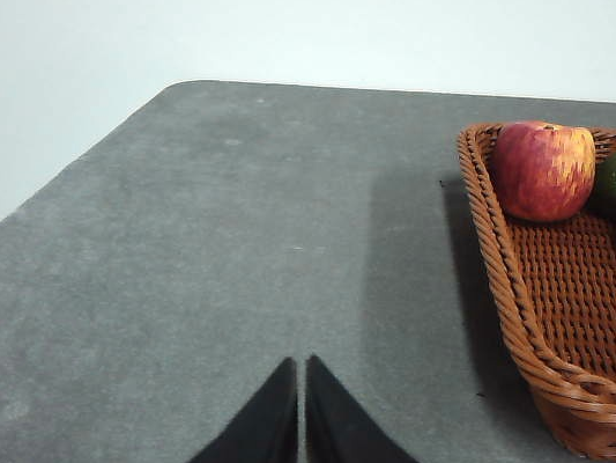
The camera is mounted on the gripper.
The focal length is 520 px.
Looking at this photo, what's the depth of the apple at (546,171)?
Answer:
Approximately 36 cm.
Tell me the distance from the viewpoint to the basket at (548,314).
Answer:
About 31 cm from the camera.
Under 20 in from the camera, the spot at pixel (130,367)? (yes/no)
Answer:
Yes
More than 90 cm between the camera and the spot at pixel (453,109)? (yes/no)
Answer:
No
